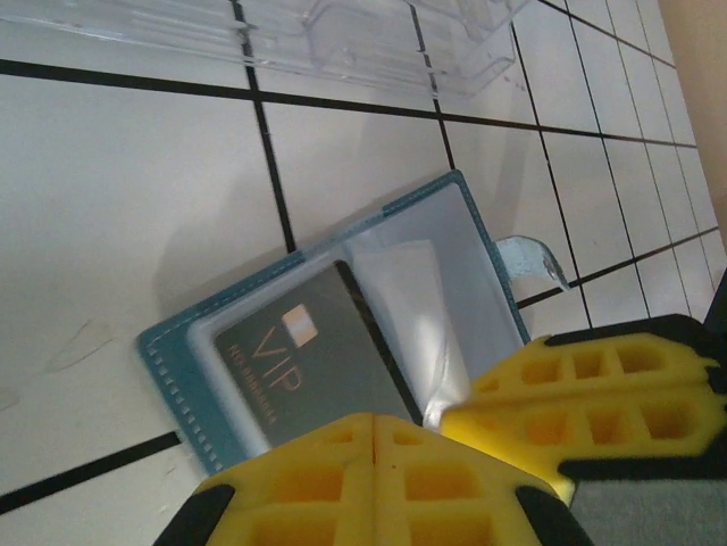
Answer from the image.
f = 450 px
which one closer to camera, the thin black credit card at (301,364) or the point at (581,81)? The thin black credit card at (301,364).
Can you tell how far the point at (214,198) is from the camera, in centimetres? 13.7 centimetres.
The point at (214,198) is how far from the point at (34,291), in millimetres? 53 millimetres.
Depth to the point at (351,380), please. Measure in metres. 0.147 metres.
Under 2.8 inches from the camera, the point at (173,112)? Nope.
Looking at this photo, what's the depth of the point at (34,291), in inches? 4.1 inches.
